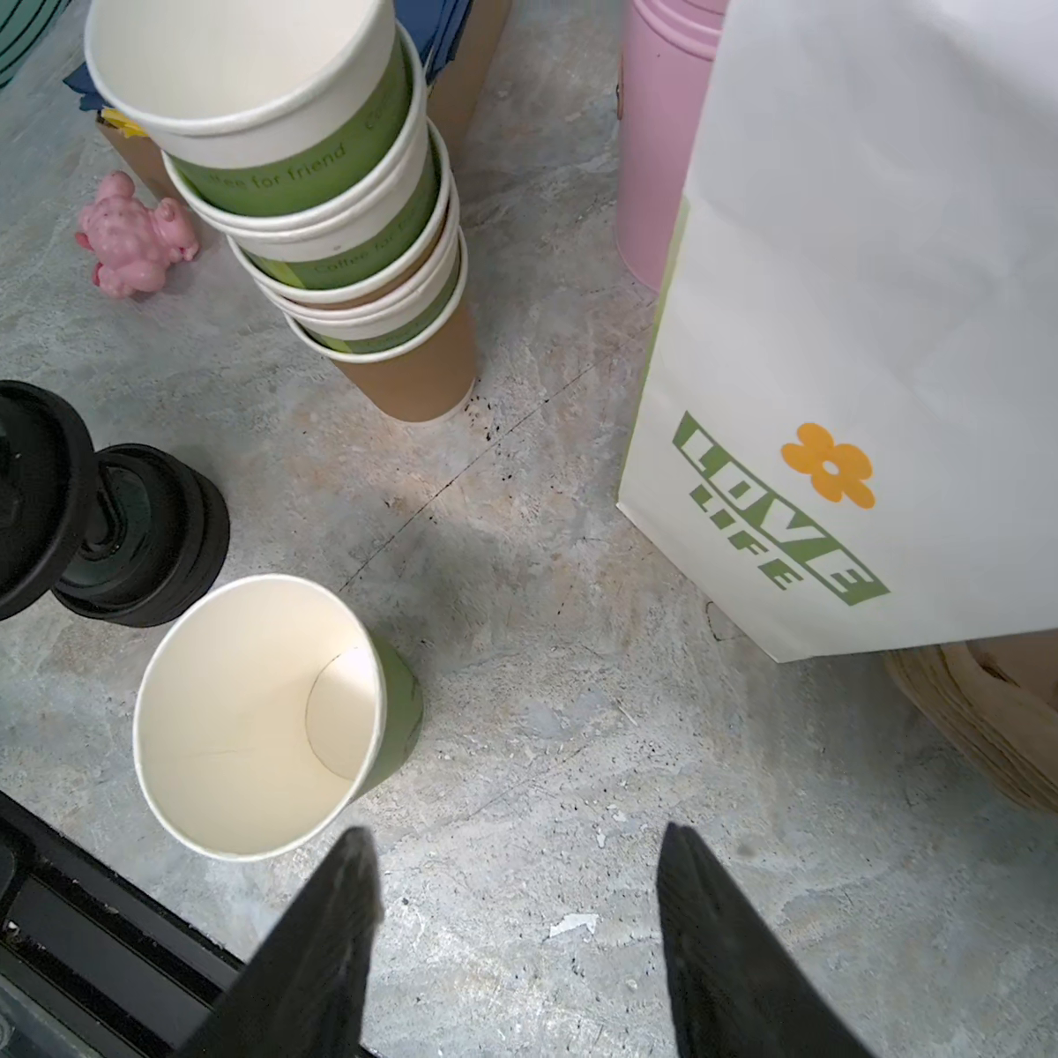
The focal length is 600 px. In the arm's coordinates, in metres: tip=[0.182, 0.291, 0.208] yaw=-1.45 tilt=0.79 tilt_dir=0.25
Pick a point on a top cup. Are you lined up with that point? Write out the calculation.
Top cup: pixel (270, 90)
Going straight down, the gripper lands at: (564, 770)
Offset right in the image ≈ -0.062 m
Offset up in the image ≈ 0.167 m
Image right, in the arm's axes = (cos(yaw), sin(yaw)) = (cos(-1.45), sin(-1.45)) = (0.121, -0.993)
Image up, in the arm's axes = (-sin(yaw), cos(yaw)) = (0.993, 0.121)
Move = offset right * image right + offset up * image up = -0.062 * (0.121, -0.993) + 0.167 * (0.993, 0.121) = (0.158, 0.082) m
Target = tip + move = (0.182, 0.291) + (0.158, 0.082) = (0.340, 0.373) m
Length of the move = sqrt(0.158^2 + 0.082^2) = 0.178 m
Lined up (within 0.02 m)? 0.178 >= 0.02, so no
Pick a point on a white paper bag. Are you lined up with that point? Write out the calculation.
White paper bag: pixel (1004, 262)
Going straight down, the gripper lands at: (564, 770)
Offset right in the image ≈ 0.073 m
Offset up in the image ≈ 0.075 m
Image right, in the arm's axes = (cos(yaw), sin(yaw)) = (cos(-1.45), sin(-1.45)) = (0.121, -0.993)
Image up, in the arm's axes = (-sin(yaw), cos(yaw)) = (0.993, 0.121)
Move = offset right * image right + offset up * image up = 0.073 * (0.121, -0.993) + 0.075 * (0.993, 0.121) = (0.083, -0.063) m
Target = tip + move = (0.182, 0.291) + (0.083, -0.063) = (0.265, 0.228) m
Length of the move = sqrt(0.083^2 + (-0.063)^2) = 0.104 m
Lined up (within 0.02 m)? 0.104 >= 0.02, so no
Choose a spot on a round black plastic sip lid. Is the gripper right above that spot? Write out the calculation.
Round black plastic sip lid: pixel (23, 428)
Going straight down, the gripper lands at: (564, 770)
Offset right in the image ≈ -0.190 m
Offset up in the image ≈ 0.118 m
Image right, in the arm's axes = (cos(yaw), sin(yaw)) = (cos(-1.45), sin(-1.45)) = (0.121, -0.993)
Image up, in the arm's axes = (-sin(yaw), cos(yaw)) = (0.993, 0.121)
Move = offset right * image right + offset up * image up = -0.190 * (0.121, -0.993) + 0.118 * (0.993, 0.121) = (0.094, 0.203) m
Target = tip + move = (0.182, 0.291) + (0.094, 0.203) = (0.276, 0.494) m
Length of the move = sqrt(0.094^2 + 0.203^2) = 0.224 m
Lined up (within 0.02 m)? 0.224 >= 0.02, so no
